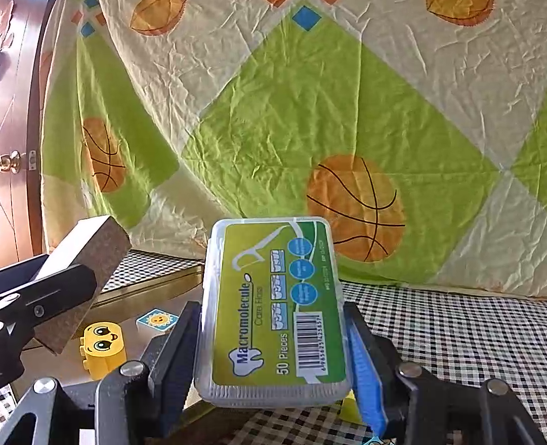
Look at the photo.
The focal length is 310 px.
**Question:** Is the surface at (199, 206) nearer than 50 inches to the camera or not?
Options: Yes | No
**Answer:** Yes

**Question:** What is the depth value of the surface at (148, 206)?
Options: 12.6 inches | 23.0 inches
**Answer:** 23.0 inches

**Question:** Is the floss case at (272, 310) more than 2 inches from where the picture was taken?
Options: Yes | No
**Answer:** Yes

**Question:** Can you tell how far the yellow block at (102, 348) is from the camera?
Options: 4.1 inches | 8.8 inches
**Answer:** 8.8 inches

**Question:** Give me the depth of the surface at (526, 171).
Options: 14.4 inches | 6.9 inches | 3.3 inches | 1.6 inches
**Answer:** 14.4 inches

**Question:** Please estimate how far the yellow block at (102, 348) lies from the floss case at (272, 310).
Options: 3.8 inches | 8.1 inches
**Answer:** 8.1 inches

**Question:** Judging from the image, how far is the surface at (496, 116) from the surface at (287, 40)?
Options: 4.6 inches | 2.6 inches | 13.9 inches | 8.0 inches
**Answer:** 13.9 inches

